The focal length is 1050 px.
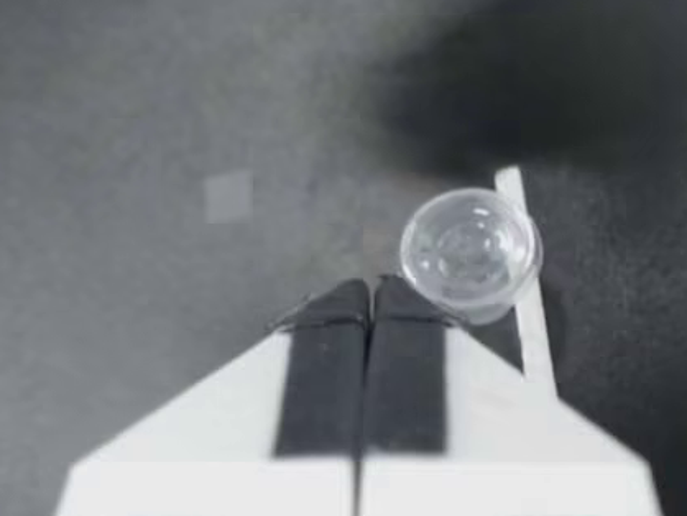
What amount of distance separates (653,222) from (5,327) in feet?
0.814

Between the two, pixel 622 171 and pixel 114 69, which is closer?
pixel 622 171

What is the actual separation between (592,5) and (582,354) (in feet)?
0.484

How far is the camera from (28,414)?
1.280 feet

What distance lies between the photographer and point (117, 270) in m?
0.411

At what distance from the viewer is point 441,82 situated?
16.40 inches

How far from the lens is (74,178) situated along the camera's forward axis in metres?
0.436

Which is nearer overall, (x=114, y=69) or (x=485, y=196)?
(x=485, y=196)

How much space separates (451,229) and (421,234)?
0.010m

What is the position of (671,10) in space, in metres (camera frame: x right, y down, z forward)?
(0.126, -0.095, 0.408)

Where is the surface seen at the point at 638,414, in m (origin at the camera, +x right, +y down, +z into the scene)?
(0.097, 0.051, 0.339)

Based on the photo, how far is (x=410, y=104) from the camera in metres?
0.415

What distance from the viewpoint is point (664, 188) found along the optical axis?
37.4 cm

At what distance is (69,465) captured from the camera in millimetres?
377

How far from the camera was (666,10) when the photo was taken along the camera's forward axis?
16.07 inches

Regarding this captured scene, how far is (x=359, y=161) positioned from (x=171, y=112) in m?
0.087

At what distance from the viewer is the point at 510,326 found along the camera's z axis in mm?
363

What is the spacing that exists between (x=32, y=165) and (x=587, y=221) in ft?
0.756

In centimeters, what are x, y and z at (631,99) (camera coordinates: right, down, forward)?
(10.8, -5.9, 39.4)

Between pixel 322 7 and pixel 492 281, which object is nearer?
pixel 492 281

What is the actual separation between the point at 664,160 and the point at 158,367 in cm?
20.0
